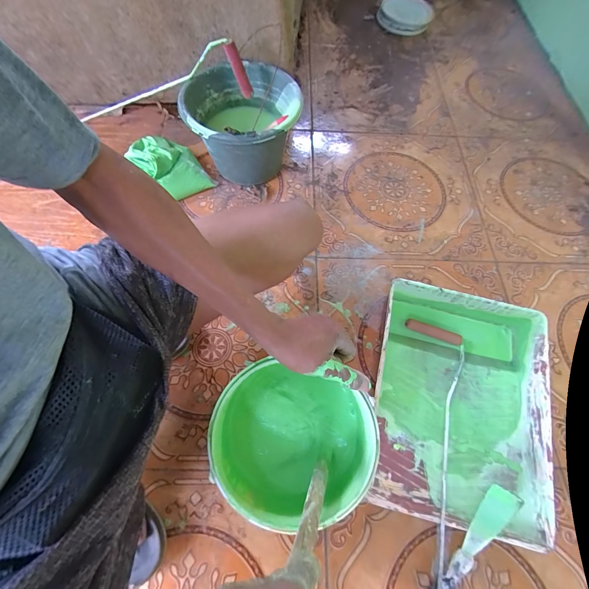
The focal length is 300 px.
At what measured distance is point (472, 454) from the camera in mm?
491

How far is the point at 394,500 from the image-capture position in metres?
0.448

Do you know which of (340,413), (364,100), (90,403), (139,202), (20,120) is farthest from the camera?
(364,100)

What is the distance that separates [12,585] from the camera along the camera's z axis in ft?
0.724

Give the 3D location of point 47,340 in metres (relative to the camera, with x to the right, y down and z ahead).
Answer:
(-0.187, 0.035, 0.229)

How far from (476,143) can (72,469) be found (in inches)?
42.17

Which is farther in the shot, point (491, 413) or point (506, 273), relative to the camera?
point (506, 273)

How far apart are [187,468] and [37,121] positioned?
492mm

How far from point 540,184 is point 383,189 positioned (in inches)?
16.67

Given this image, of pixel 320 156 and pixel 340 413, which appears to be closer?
pixel 340 413

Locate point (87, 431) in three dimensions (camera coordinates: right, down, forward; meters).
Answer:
(-0.157, 0.104, 0.230)

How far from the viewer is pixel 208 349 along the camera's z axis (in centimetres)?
56.9

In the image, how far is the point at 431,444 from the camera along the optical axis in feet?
1.611

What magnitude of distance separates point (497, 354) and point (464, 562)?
34.3cm

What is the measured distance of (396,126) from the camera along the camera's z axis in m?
0.860

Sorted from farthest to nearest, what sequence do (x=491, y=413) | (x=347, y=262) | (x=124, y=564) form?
(x=347, y=262), (x=491, y=413), (x=124, y=564)

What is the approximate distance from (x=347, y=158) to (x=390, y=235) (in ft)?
0.821

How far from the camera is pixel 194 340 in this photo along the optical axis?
1.891 feet

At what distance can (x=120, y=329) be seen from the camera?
0.308 meters

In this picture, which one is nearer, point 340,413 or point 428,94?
point 340,413

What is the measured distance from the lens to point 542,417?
19.19 inches

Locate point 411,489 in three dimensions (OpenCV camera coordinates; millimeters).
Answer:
(178, 295, 458)

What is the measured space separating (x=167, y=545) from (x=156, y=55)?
0.953 m
